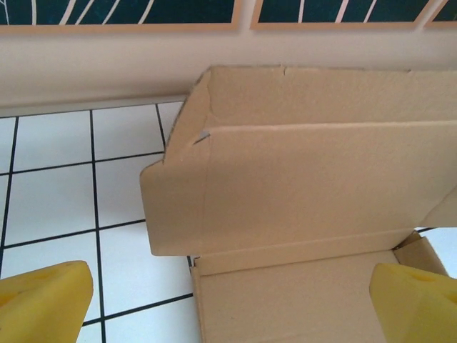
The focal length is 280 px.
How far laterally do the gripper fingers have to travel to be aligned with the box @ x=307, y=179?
6.1 centimeters right
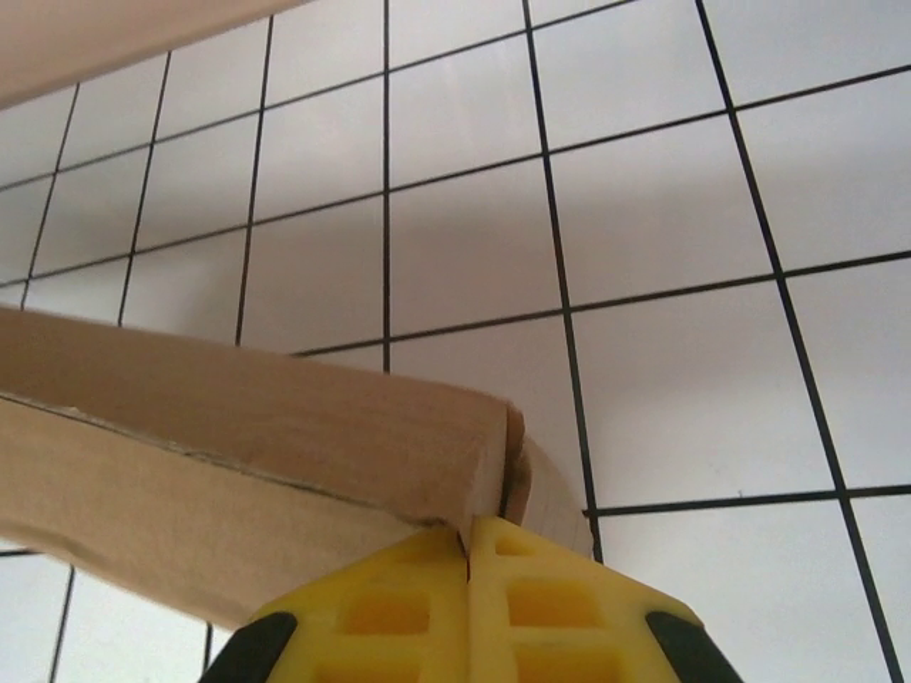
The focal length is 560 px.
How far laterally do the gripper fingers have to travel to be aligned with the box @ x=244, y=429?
4.0 centimeters left
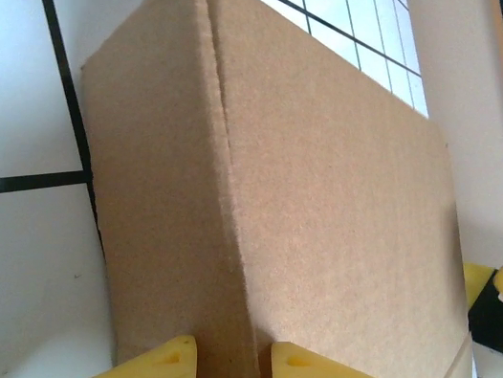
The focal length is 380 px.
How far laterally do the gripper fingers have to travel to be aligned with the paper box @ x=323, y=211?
3.0 centimeters right
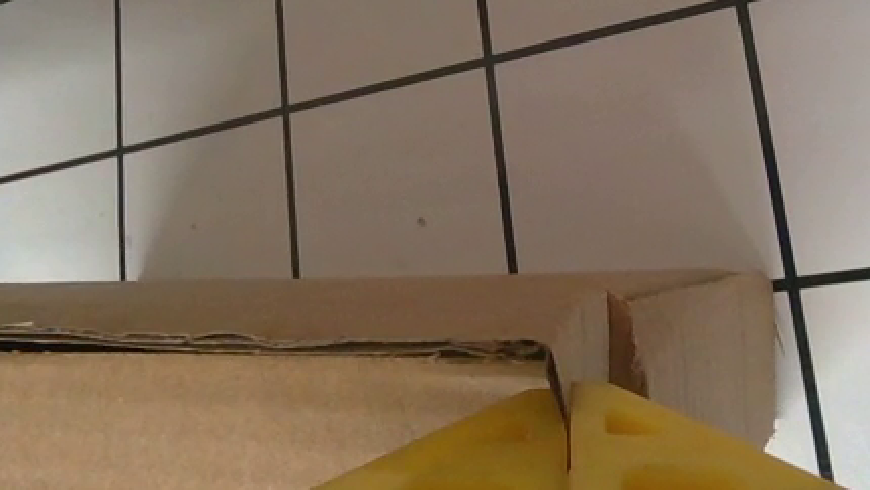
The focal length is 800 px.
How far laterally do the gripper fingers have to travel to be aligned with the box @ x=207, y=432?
6.4 centimeters left
